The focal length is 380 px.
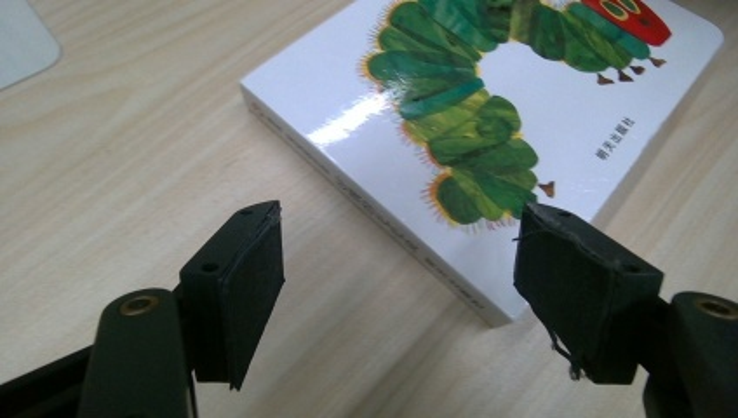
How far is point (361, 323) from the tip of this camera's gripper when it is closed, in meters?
0.035

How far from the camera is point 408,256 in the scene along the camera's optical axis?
13.4cm

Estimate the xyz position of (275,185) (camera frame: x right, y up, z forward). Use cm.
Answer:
(-3.5, 0.9, 14.3)

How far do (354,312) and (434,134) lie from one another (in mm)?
68

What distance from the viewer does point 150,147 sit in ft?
0.485

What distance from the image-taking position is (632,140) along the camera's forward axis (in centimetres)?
14.0

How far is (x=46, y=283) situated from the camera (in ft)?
0.410

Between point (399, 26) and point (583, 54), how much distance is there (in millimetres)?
78

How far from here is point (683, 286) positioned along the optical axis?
0.135 metres

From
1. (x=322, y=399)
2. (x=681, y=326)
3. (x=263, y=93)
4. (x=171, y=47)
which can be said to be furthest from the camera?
(x=171, y=47)

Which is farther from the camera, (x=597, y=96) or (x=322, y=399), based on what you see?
(x=597, y=96)

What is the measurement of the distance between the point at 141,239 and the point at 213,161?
0.125 feet

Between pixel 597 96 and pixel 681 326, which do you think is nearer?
pixel 681 326

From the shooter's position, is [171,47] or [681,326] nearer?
[681,326]

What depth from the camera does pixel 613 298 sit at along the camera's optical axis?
0.065 meters

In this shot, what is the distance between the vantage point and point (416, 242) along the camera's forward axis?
12.5 cm

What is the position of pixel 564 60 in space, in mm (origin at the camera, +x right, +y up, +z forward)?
(82, 61, 155)

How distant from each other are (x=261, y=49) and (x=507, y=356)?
0.160 meters

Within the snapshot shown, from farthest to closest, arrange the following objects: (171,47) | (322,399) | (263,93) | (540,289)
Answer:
1. (171,47)
2. (263,93)
3. (322,399)
4. (540,289)

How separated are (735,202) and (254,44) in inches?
8.39

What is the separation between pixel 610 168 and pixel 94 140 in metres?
0.196

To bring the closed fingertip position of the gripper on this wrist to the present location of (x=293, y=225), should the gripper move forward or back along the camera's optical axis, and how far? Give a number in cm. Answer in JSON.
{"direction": "forward", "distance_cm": 2.4}

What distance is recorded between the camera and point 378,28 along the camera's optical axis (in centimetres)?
15.6

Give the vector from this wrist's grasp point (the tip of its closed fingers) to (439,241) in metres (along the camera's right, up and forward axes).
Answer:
(0.013, -0.004, 0.009)

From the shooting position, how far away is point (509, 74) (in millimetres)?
150

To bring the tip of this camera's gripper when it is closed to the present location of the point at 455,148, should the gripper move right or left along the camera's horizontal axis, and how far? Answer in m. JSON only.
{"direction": "right", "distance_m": 0.021}

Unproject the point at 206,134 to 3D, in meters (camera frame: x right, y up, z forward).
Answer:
(-0.065, 0.029, 0.151)
